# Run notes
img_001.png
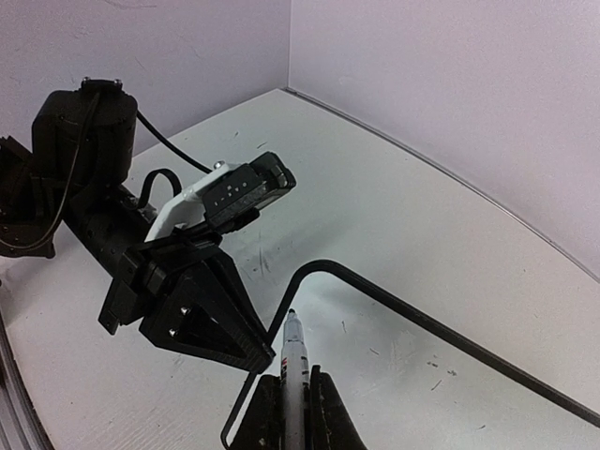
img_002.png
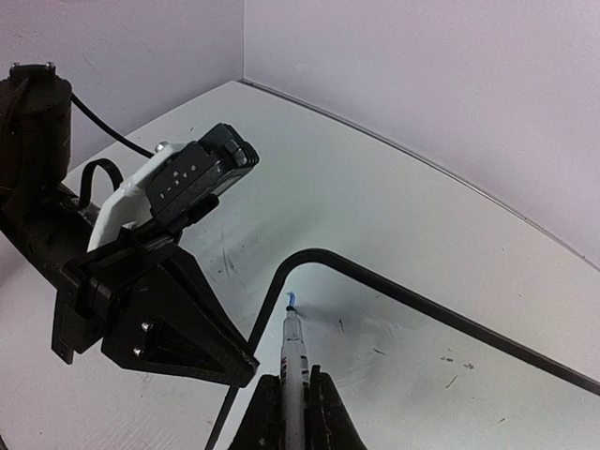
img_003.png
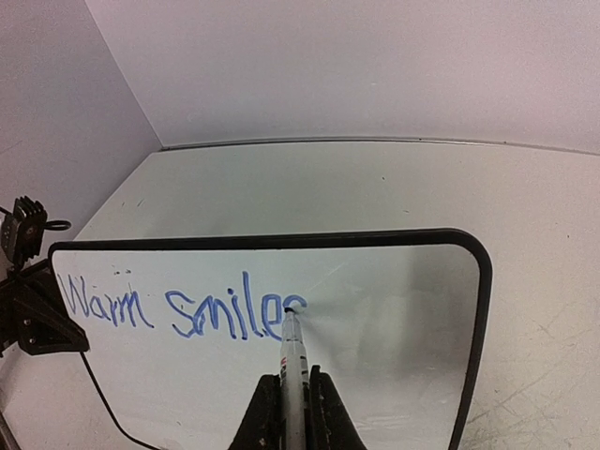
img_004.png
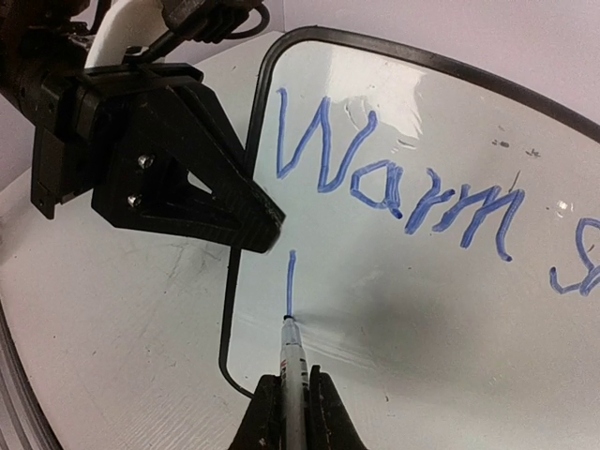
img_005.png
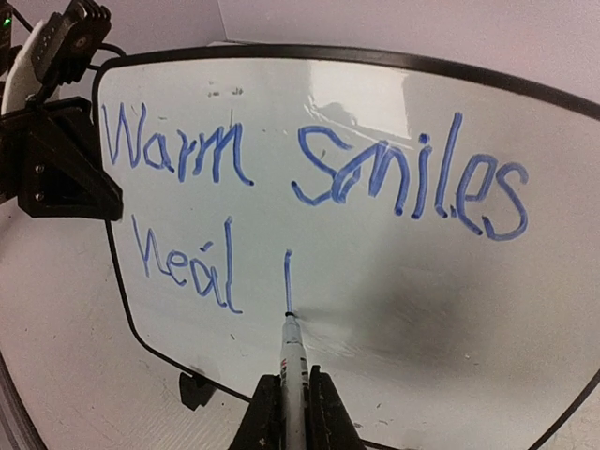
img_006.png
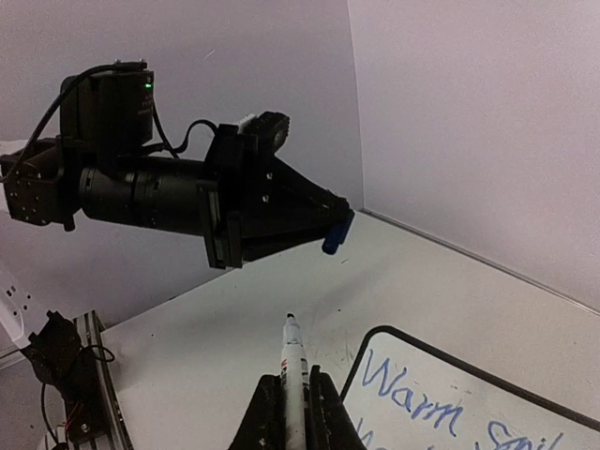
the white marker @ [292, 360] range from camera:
10 cm.
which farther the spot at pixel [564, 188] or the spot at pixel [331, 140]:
The spot at pixel [331, 140].
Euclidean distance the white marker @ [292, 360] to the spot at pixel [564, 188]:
60 cm.
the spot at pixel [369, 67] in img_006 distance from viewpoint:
72 cm.
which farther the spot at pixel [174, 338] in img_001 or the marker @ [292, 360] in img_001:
The spot at pixel [174, 338] in img_001.
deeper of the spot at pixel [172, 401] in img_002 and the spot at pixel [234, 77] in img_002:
The spot at pixel [234, 77] in img_002.
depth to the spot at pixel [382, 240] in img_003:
13 cm.
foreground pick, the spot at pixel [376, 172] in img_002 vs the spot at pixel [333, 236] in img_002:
The spot at pixel [333, 236] in img_002.
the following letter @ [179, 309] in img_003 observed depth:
17 cm.
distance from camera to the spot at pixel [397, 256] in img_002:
39 cm.
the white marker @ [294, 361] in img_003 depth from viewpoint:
10 cm.
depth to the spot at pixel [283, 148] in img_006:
72 cm.
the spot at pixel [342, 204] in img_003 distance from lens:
44 cm.
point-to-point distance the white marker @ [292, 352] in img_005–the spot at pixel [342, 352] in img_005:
5 cm.
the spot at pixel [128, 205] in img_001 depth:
21 cm.
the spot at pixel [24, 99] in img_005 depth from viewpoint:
15 cm.
